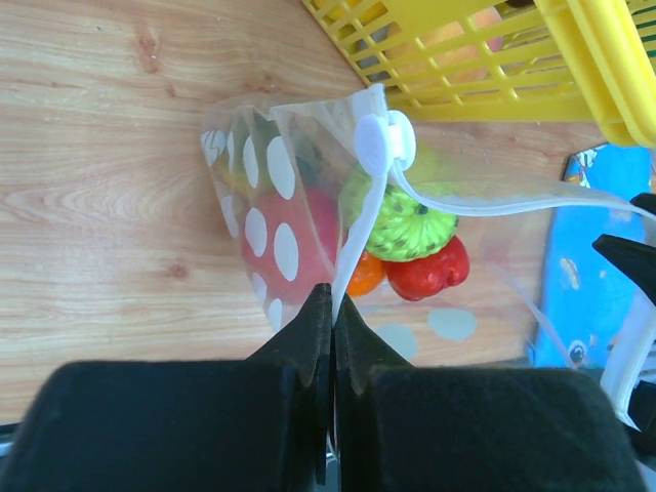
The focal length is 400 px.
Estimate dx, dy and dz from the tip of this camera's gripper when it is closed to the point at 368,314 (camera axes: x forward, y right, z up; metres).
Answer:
(0.255, 0.035, -0.047)

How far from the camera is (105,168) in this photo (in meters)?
0.298

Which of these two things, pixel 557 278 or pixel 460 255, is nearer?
pixel 460 255

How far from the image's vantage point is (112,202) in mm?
303

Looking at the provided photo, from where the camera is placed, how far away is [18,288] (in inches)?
11.34

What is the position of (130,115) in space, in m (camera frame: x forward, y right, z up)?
(0.299, -0.153, 0.101)

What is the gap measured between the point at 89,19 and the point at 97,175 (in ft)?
0.358

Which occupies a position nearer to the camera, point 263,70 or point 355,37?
point 355,37

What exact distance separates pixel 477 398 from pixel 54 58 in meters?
0.351

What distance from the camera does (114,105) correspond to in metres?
0.294

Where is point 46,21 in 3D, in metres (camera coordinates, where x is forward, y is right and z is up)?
(0.272, -0.197, 0.157)

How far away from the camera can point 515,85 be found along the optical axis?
21.7 cm

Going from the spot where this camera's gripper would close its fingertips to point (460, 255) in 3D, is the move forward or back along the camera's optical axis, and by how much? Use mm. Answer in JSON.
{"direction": "forward", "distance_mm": 127}

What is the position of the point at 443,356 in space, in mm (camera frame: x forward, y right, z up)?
(451, 123, -120)

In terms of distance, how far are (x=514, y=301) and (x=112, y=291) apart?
42.7cm

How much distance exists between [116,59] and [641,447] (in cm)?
62.0

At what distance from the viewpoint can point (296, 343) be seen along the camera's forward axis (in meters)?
0.092

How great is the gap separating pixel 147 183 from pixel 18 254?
101 mm

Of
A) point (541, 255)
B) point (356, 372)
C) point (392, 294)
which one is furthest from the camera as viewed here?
point (541, 255)

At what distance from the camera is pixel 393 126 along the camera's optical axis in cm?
9.9

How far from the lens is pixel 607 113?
174 mm

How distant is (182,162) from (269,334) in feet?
0.547

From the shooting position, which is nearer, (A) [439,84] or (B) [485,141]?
(A) [439,84]

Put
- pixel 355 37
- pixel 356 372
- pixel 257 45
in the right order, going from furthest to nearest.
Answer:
pixel 257 45 > pixel 355 37 > pixel 356 372

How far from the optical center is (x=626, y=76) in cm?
15.6

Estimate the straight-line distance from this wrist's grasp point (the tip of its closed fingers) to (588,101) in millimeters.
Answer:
144

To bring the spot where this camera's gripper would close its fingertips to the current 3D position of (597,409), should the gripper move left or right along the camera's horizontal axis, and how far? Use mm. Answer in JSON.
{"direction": "right", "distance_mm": 22}
